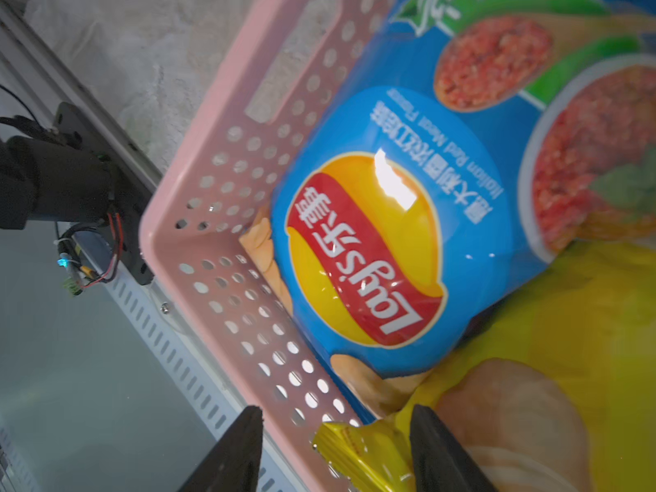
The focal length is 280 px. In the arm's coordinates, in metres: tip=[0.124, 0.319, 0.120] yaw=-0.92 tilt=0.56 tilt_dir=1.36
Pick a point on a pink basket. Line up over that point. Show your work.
Pink basket: pixel (210, 197)
Where the gripper would land: (370, 368)
Offset right in the image ≈ -0.102 m
Offset up in the image ≈ 0.083 m
Image right, in the arm's axes = (cos(yaw), sin(yaw)) = (cos(-0.92), sin(-0.92)) = (0.606, -0.796)
Image up, in the arm's axes = (-sin(yaw), cos(yaw)) = (0.796, 0.606)
Move = offset right × image right + offset up × image up = -0.102 × (0.606, -0.796) + 0.083 × (0.796, 0.606) = (0.004, 0.131) m
New position = tip + move = (0.124, 0.319) + (0.004, 0.131) = (0.128, 0.450) m
Distance to move = √(0.004² + 0.131²) = 0.131 m
Lined up to begin with (within 0.02 m)? 0.131 ≥ 0.02, so no
